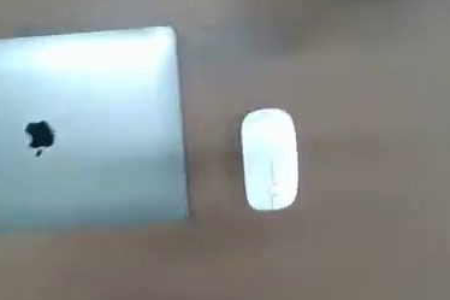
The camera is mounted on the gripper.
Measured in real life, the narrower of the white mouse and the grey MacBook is the white mouse.
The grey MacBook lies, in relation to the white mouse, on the left side of it in the image.
